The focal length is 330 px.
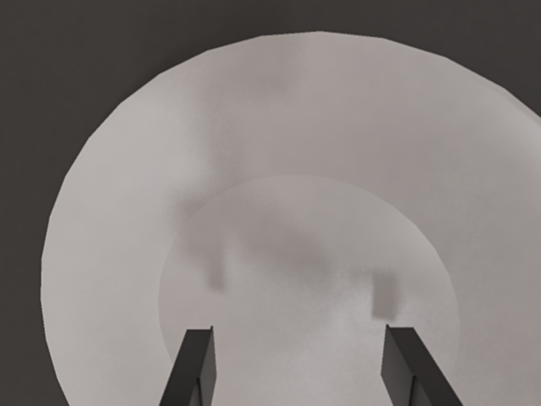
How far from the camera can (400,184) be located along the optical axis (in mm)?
135

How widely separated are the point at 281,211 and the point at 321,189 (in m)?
0.021

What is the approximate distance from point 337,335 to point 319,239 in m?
0.047

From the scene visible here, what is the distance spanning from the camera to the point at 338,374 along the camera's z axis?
157mm

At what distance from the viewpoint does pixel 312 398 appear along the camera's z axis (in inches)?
6.38

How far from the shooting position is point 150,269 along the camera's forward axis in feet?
0.545

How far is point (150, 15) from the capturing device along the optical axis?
0.151m

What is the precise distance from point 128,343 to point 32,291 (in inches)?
2.77

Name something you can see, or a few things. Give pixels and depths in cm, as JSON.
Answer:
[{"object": "plate", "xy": [301, 228], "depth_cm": 14.9}]

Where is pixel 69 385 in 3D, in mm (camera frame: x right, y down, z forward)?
(-103, 94, 169)

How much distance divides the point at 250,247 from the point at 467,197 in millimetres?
93

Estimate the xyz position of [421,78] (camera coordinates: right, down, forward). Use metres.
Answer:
(0.053, -0.044, 0.115)

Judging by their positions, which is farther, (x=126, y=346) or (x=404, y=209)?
(x=126, y=346)

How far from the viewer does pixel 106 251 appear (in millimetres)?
161

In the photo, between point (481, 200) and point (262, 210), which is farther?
point (262, 210)

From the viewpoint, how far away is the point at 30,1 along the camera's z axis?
16.2cm

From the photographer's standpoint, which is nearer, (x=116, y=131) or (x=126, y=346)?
(x=116, y=131)

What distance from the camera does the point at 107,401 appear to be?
17.2cm
